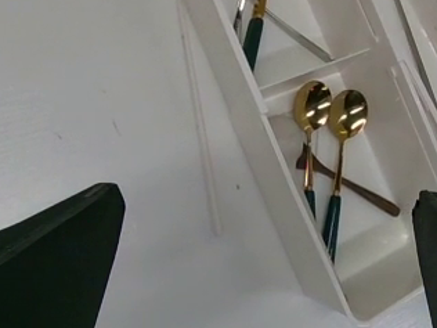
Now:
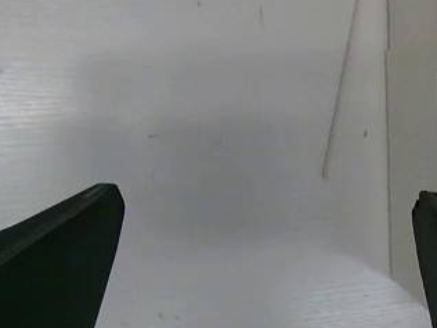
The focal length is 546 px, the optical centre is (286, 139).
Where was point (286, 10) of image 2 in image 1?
[134, 115]
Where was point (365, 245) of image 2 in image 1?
[273, 277]
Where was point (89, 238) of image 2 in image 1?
on the gripper
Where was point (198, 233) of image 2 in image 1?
[124, 320]
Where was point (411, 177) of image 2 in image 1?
[286, 207]
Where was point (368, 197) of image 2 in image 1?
[260, 236]
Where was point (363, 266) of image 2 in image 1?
[277, 295]
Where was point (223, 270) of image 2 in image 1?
out of view
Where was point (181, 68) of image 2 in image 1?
[63, 192]
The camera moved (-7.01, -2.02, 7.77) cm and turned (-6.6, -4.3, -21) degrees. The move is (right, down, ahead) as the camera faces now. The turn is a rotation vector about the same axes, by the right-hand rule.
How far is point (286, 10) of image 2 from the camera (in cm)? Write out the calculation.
In image 1: (134, 115)
Lens distortion: small
Corrected for the turn = (134, 115) rotated by (6.6, 4.3, 21) degrees = (204, 8)
Parallax in x = 204 - 286 = -82 px
Pixels from centre = 204 - 286 = -82 px
Depth = (focal length × move right - pixels from centre × move ahead) / parallax = (546 × (-7.01) - (-82) × 7.77) / (-82) = (-3827.46 - (-637.14)) / (-82) = -3190.32 / (-82) = 38.9 cm
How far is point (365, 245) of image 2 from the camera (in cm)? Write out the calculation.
In image 1: (273, 277)
Lens distortion: small
Corrected for the turn = (273, 277) rotated by (6.6, 4.3, 21) degrees = (277, 207)
Parallax in x = 277 - 365 = -88 px
Pixels from centre = 277 - 286 = -9 px
Depth = (focal length × move right - pixels from centre × move ahead) / parallax = (546 × (-7.01) - (-9) × 7.77) / (-88) = (-3827.46 - (-69.93)) / (-88) = -3757.53 / (-88) = 42.7 cm
